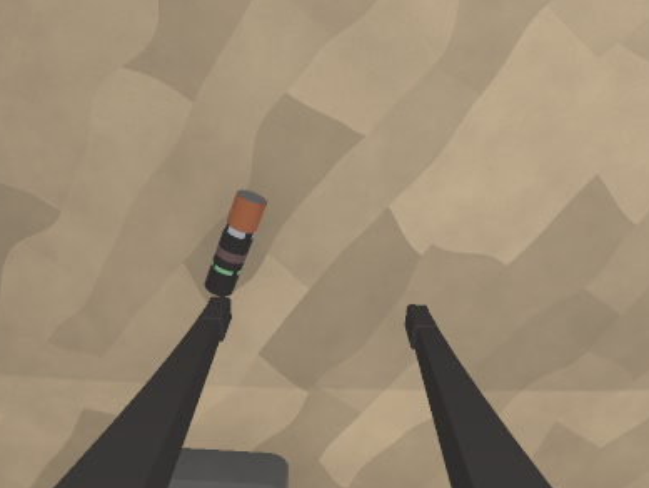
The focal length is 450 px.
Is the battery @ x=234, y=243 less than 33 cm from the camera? Yes
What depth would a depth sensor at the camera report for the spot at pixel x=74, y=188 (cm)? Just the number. 20.9
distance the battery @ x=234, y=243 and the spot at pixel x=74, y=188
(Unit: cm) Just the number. 8.0
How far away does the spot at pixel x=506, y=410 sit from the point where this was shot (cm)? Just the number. 25.0
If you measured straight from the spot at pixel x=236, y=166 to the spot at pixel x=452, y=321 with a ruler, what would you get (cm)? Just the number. 13.2
